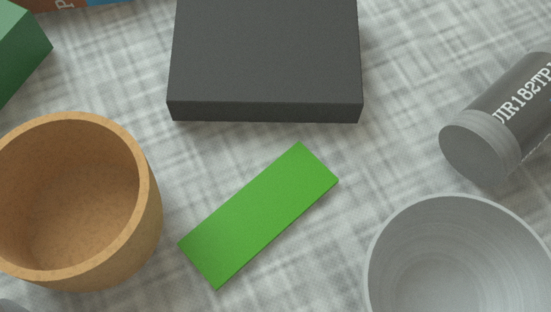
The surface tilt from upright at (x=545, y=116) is 54 degrees.
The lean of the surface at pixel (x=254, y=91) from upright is 90 degrees.
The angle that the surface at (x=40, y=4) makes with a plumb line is 0 degrees.
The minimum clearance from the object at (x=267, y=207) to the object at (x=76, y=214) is 0.4 inches.
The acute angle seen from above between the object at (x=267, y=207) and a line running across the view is 43 degrees.
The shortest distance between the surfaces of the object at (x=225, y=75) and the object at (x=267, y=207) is 0.6 inches.
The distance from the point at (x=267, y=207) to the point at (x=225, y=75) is 3.3 inches.
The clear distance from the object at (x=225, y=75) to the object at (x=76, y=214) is 1.4 inches.
